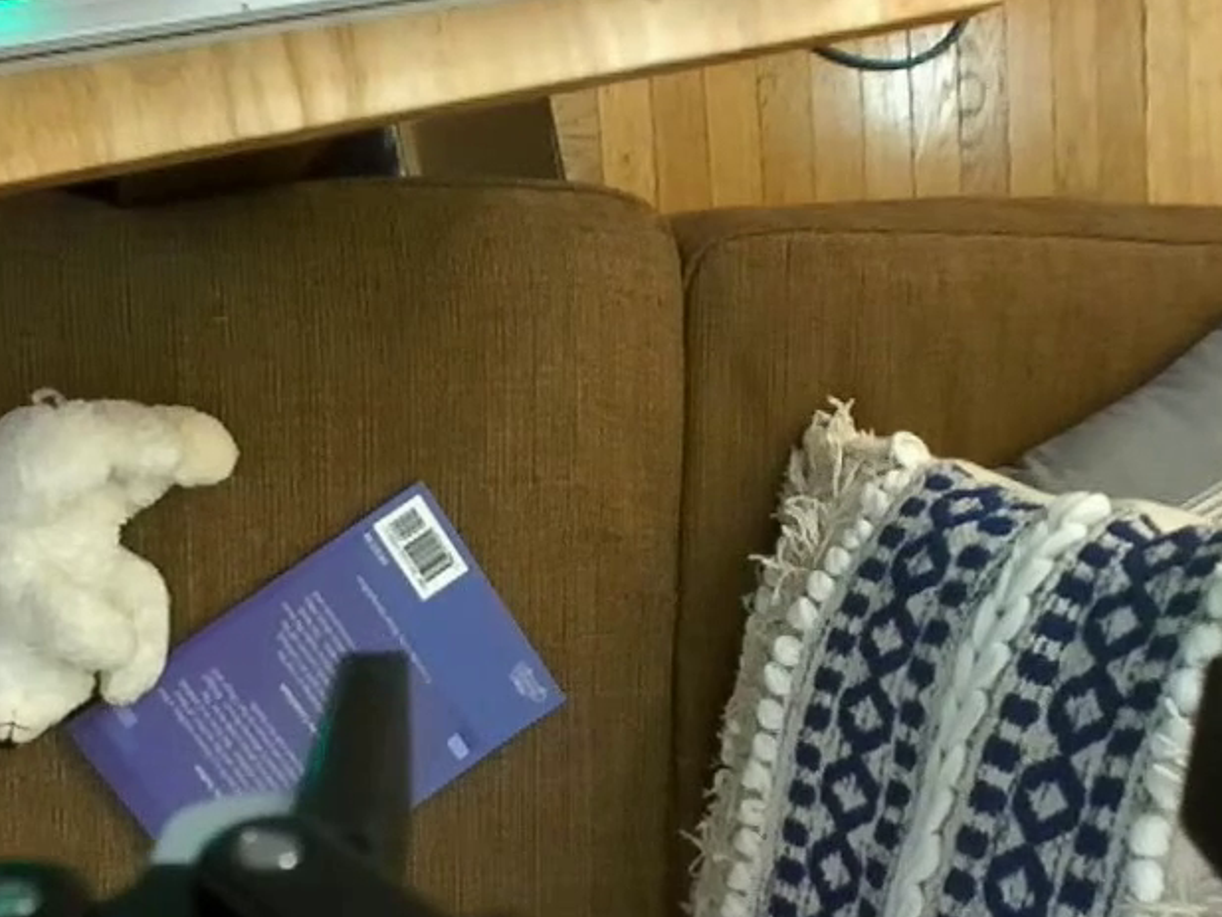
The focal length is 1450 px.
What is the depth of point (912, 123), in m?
1.480
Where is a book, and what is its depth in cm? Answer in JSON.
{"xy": [393, 591], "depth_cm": 79.5}
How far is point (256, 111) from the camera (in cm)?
66.3
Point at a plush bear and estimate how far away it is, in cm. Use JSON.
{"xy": [58, 640], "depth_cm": 68.7}
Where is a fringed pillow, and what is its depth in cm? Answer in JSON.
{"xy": [955, 878], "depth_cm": 68.9}
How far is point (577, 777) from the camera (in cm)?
86.3
